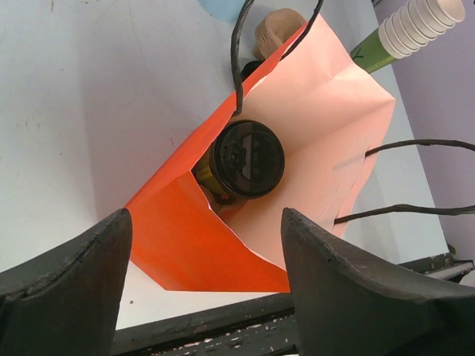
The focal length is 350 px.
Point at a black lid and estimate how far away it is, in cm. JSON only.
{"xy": [246, 162], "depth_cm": 37.6}
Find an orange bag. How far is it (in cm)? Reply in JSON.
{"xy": [314, 97], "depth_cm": 35.3}
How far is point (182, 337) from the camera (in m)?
0.44
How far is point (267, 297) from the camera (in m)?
0.51
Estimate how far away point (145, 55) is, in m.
0.53
